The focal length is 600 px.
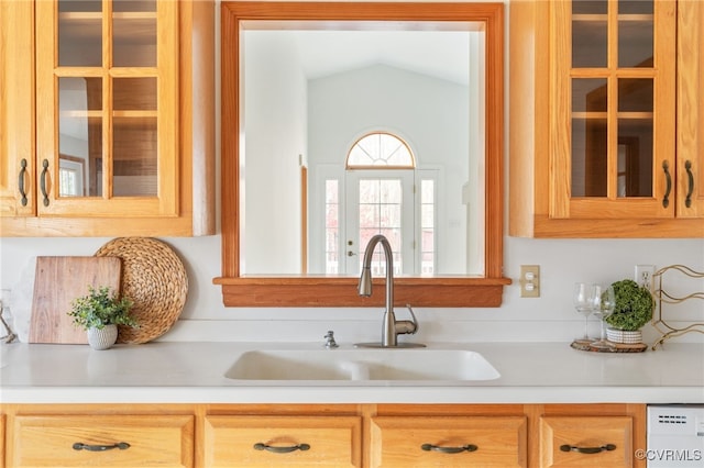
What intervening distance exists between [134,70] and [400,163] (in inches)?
234

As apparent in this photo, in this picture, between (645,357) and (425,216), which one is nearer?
(645,357)

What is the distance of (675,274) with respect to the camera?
2.05 m

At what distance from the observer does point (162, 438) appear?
1.46m

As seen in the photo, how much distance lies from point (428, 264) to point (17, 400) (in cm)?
634

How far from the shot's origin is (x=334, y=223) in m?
7.45

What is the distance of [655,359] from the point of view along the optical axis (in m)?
1.76

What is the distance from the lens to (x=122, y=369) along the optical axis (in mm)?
1626

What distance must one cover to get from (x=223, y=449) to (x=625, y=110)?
1.42 metres

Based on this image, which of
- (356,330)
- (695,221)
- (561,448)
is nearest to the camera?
(561,448)

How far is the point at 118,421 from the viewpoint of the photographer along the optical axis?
1462mm

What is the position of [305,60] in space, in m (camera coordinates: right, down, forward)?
(-0.49, -1.80, 6.25)

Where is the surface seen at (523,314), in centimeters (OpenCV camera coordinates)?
(58, 27, 204)

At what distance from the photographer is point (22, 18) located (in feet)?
5.60

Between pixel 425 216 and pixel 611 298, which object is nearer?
pixel 611 298

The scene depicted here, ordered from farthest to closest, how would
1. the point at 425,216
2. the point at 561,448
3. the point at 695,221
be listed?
the point at 425,216
the point at 695,221
the point at 561,448

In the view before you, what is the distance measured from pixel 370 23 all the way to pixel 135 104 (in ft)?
2.75

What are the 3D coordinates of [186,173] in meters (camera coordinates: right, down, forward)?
(-0.47, -0.17, 1.72)

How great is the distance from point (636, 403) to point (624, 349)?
406 mm

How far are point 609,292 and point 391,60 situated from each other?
566cm

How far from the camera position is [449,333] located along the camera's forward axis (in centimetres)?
204

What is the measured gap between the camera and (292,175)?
5.13 m

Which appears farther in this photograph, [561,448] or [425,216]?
[425,216]
